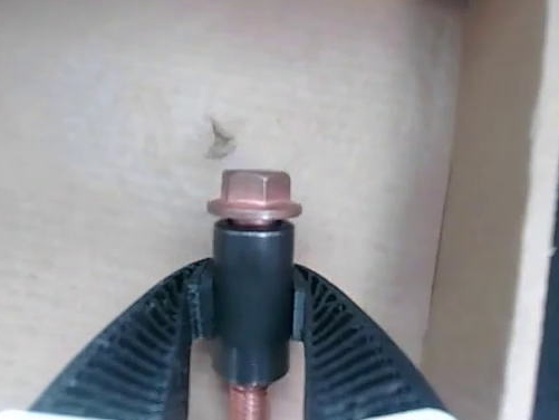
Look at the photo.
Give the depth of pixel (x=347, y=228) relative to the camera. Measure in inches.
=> 6.0 in.
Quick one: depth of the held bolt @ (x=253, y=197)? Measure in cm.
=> 11.4 cm.
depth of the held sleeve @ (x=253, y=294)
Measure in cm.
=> 11.8 cm.
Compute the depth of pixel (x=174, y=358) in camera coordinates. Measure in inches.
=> 3.8 in.
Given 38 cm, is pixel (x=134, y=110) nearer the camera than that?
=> Yep.
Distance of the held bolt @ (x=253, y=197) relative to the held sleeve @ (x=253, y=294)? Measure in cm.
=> 2.3 cm.
